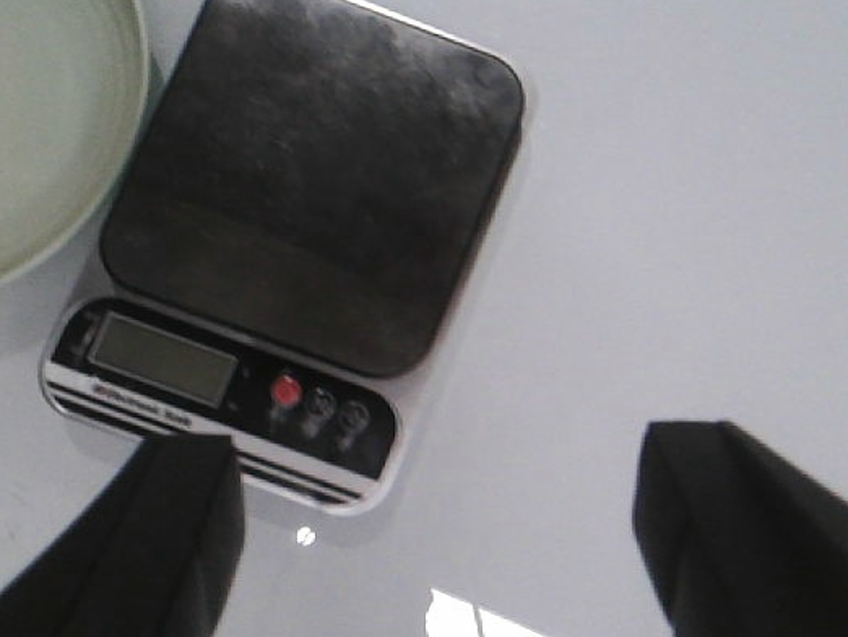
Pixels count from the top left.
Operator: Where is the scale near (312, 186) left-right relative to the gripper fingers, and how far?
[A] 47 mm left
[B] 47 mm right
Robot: [A] 47 mm left
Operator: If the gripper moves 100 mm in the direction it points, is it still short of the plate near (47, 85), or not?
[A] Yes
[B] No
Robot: [A] Yes
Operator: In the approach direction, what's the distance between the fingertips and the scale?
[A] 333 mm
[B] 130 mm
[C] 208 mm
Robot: [C] 208 mm
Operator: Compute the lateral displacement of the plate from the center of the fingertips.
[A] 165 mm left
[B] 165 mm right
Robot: [A] 165 mm left
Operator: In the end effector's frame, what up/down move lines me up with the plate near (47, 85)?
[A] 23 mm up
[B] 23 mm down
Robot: [A] 23 mm up
